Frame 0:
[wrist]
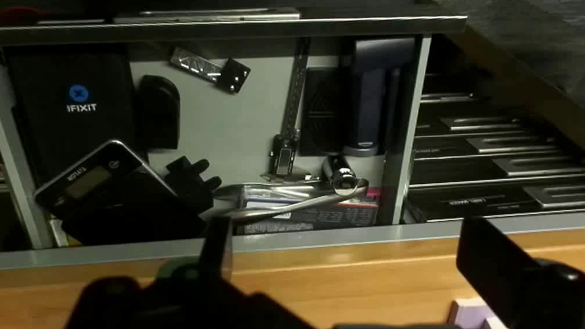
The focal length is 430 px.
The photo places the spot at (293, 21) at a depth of 47.5 centimeters.
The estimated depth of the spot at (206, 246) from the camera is 13.2 centimeters.
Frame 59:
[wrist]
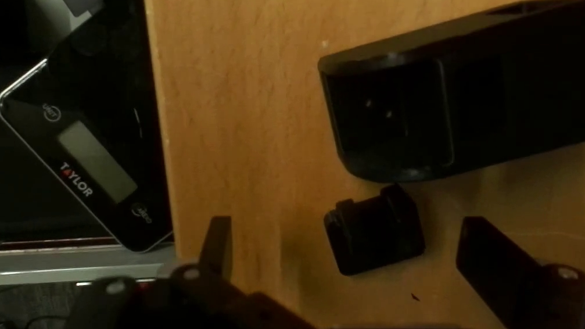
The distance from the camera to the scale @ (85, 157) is 28.8 centimeters.
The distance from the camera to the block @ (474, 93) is 13.2 centimeters.
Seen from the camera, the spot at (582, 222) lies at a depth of 20.7 centimeters.
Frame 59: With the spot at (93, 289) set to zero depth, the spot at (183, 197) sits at 8.3 centimeters.
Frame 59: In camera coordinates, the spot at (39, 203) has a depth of 30.2 centimeters.
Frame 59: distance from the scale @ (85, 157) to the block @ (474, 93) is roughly 25.2 centimeters
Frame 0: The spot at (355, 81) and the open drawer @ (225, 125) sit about 18.3 centimeters from each other.
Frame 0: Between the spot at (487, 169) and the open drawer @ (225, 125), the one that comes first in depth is the open drawer @ (225, 125).
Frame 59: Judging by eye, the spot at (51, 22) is 29.5 centimeters from the camera.
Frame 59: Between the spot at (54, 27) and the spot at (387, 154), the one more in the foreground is the spot at (387, 154).
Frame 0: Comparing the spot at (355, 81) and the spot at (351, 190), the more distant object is the spot at (351, 190).
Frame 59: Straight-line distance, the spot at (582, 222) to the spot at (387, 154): 11.8 centimeters.
